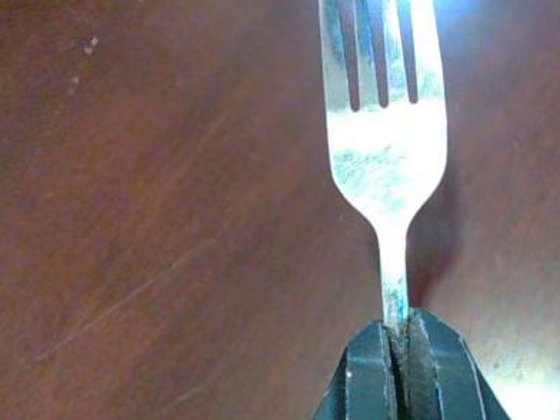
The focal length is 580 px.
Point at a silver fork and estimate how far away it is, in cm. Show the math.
Pixel: (389, 150)
Edge pixels: (328, 128), (445, 119)
Size in pixels = √((445 - 328)² + (128 - 119)²) = 117 px
Real size ≈ 2.3 cm
Depth = focal length · real size / size in pixels = 580 · 2.3 / 117 = 11.4 cm
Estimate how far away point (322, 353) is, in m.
0.141
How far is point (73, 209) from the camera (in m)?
0.183
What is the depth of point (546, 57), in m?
0.155
